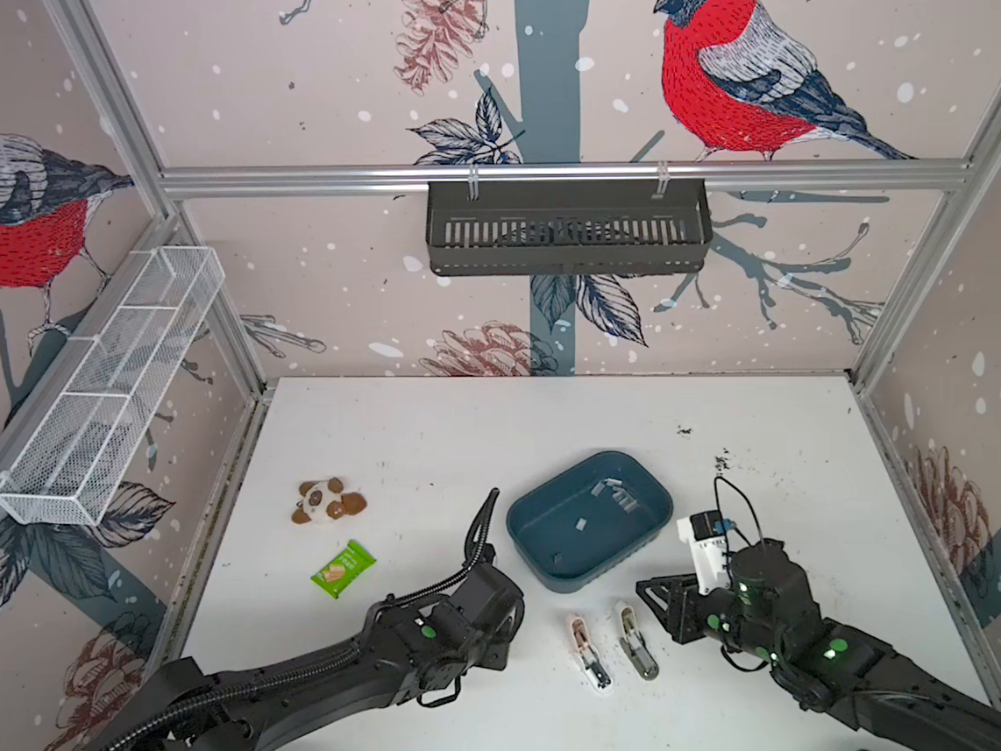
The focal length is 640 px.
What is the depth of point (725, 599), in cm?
70.8
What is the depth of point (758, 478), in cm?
109.1
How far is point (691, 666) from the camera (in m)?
0.882
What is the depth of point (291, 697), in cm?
48.8
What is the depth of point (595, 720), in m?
0.841
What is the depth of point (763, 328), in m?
1.204
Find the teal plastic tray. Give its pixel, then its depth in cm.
(596, 513), 104.1 cm
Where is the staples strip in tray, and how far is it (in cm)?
(615, 487), 106.3 cm
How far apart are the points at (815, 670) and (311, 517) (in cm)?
74.9
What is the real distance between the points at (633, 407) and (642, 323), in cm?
15.8
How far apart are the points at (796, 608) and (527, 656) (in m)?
0.404
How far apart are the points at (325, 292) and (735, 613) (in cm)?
86.0
